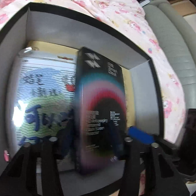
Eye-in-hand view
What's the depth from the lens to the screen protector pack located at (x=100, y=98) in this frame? Somewhere near 0.124 m.
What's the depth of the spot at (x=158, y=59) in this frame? Somewhere near 0.347 m.
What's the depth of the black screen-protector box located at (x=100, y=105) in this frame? Somewhere near 0.122 m.
